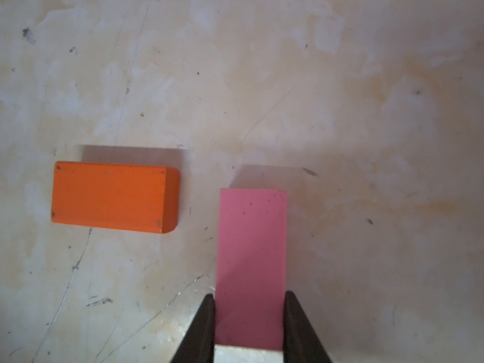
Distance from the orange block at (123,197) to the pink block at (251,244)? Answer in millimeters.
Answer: 64 mm
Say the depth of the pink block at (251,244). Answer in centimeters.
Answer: 8.7 cm
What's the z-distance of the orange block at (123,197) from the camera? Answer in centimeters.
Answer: 10.0 cm
